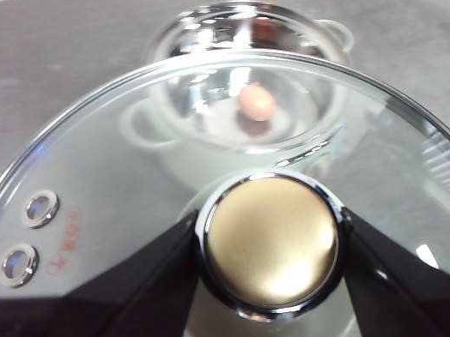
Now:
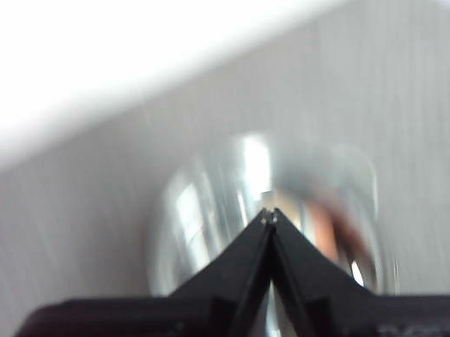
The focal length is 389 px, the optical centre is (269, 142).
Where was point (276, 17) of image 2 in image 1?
out of view
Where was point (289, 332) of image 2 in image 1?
on the gripper
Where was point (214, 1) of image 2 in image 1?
out of view
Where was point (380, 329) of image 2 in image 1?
on the gripper
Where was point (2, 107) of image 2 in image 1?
out of view
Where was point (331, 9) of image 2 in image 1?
out of view
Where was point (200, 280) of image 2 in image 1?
on the gripper
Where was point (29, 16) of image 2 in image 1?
out of view
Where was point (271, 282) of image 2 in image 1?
on the gripper
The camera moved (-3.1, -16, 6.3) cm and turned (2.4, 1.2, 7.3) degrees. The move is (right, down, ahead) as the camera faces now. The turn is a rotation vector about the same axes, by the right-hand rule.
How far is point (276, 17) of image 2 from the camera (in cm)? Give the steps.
Match in image 1: out of view, so can't triangulate
Depth ≈ 82.2 cm
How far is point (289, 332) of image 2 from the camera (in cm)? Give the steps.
Match in image 1: it moves with the camera, so can't triangulate
Depth ≈ 9.2 cm
